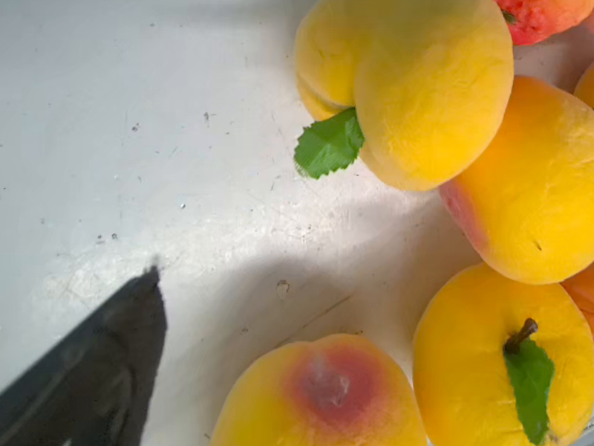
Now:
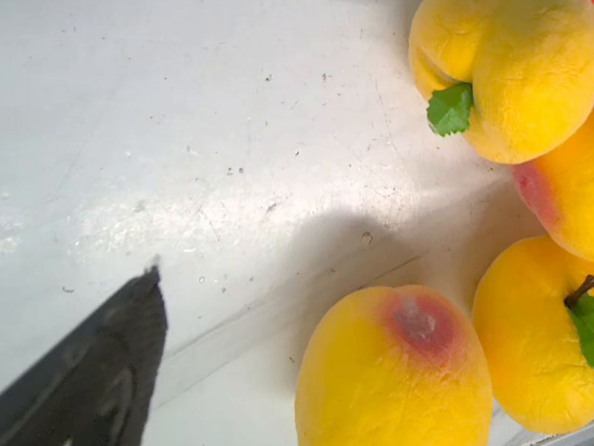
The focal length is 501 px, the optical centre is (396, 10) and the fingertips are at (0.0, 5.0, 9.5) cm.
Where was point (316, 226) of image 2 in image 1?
[218, 284]
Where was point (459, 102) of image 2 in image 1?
[342, 134]
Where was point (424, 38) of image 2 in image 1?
[301, 62]
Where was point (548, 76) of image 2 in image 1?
[431, 94]
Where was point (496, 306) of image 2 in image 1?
[428, 357]
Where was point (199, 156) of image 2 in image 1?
[57, 228]
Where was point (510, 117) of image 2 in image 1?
[396, 146]
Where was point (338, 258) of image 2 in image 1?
[251, 314]
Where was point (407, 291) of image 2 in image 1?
[323, 346]
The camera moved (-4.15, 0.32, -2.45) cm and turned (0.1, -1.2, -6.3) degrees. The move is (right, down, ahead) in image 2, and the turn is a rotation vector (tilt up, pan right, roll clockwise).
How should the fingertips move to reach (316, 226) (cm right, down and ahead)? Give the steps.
Match in image 1: (218, 284)
Lens distortion: small
With the camera's turn undone = (218, 284) rotated by (-0.1, 1.2, 6.3) degrees = (201, 263)
Disparity in x = 201 - 316 = -115 px
Pixels from centre = 201 - 396 = -195 px
Depth = (focal length * move right - pixels from centre * move ahead) / disparity = (501 * (-4.15) - (-195) * (-2.45)) / (-115) = (-2079.15 - 477.75) / (-115) = -2556.9 / (-115) = 22.2 cm
Right of the camera: about -3.6 cm
Down from the camera: about 9.0 cm
Offset = (right, down, depth) - fingertips = (-3.6, 9.0, 22.2) - (0.0, 5.0, 9.5) = (-3.6, 4.0, 12.7) cm
Between the fingers? no
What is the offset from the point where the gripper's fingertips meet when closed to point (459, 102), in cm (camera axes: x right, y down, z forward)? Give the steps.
Match in image 1: (342, 134)
Lens distortion: small
With the camera's turn undone = (342, 134) rotated by (-0.1, 1.2, 6.3) degrees = (339, 129)
Disparity in x = 339 - 459 = -120 px
Pixels from centre = 339 - 396 = -57 px
Depth = (focal length * move right - pixels from centre * move ahead) / disparity = (501 * (-4.15) - (-57) * (-2.45)) / (-120) = (-2079.15 - 139.65) / (-120) = -2218.8 / (-120) = 18.5 cm
Right of the camera: about 2.3 cm
Down from the camera: about 3.2 cm
Offset = (right, down, depth) - fingertips = (2.3, 3.2, 18.5) - (0.0, 5.0, 9.5) = (2.3, -1.8, 9.0) cm
Between the fingers? no
